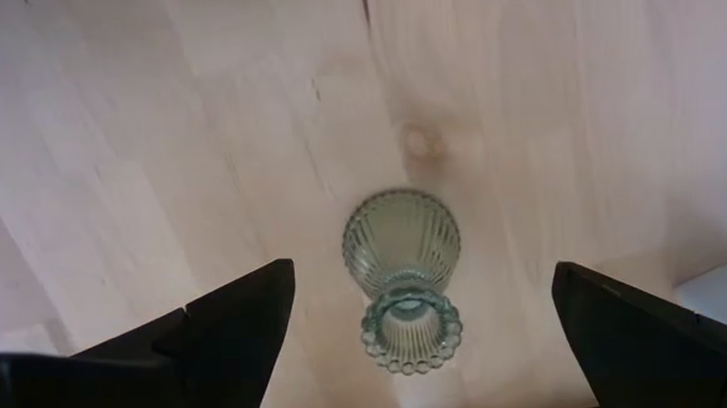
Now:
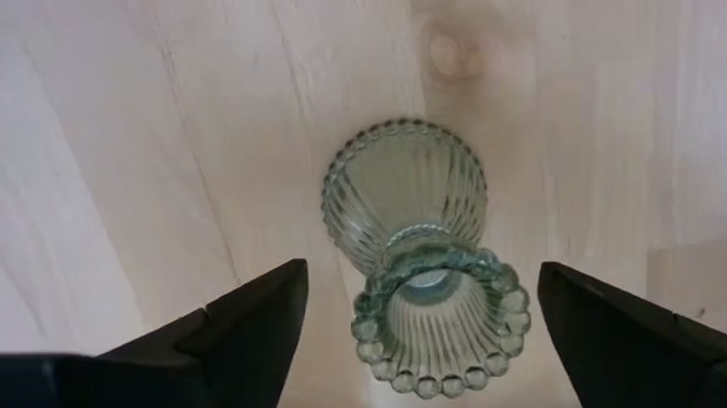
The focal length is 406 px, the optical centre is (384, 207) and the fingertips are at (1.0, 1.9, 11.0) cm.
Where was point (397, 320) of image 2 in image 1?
[390, 330]
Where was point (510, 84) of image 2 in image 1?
[466, 158]
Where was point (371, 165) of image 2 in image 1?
[373, 225]
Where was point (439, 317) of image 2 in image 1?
[417, 327]
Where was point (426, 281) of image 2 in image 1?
[408, 305]
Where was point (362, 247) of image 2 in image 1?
[368, 278]
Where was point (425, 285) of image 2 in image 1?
[408, 308]
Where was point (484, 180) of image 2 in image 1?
[455, 226]
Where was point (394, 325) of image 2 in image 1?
[387, 333]
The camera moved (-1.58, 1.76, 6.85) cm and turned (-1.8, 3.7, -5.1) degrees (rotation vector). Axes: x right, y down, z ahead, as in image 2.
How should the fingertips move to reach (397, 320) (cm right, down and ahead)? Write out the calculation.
Same point in image 1: (390, 330)
Lens distortion: small
Without the rotation = (390, 330) rotated by (1.8, -3.7, 5.1) degrees = (354, 315)
Disparity in x = 354 − 397 = -43 px
Pixels from centre = 354 − 384 = -30 px
Depth = (focal length × move right − pixels from centre × move ahead) ÷ disparity = (406 × (-1.58) − (-30) × 6.85) ÷ (-43) = (-641.48 − (-205.5)) ÷ (-43) = -435.98 ÷ (-43) = 10.1 cm
Right of the camera = (x − centre x) × depth ÷ focal length = (397 − 384) × 10.1 ÷ 406 = 0.3 cm
Down from the camera = (y − centre y) × depth ÷ focal length = (320 − 207) × 10.1 ÷ 406 = 2.8 cm
Offset = (right, down, depth) − fingertips = (0.3, 2.8, 10.1) − (1.0, 1.9, 11.0) = (-0.7, 0.9, -0.9) cm
If I closed now, would that point be between the fingertips? yes
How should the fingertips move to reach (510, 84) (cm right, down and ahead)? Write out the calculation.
Same point in image 1: (466, 158)
Lens distortion: small
Without the rotation = (466, 158) rotated by (1.8, -3.7, 5.1) degrees = (444, 152)
Disparity in y = 152 − 84 = 68 px
Pixels from centre = 152 − 207 = -55 px
Depth = (focal length × move down − pixels from centre × move ahead) ÷ disparity = (406 × 1.76 − (-55) × 6.85) ÷ 68 = (714.56 − (-376.75)) ÷ 68 = 1091.31 ÷ 68 = 16.0 cm
Right of the camera = (x − centre x) × depth ÷ focal length = (510 − 384) × 16.0 ÷ 406 = 5.0 cm
Down from the camera = (y − centre y) × depth ÷ focal length = (84 − 207) × 16.0 ÷ 406 = -4.8 cm
Offset = (right, down, depth) − fingertips = (5.0, -4.8, 16.0) − (1.0, 1.9, 11.0) = (4.0, -6.7, 5.0) cm
If I closed now, would that point be between the fingertips? no
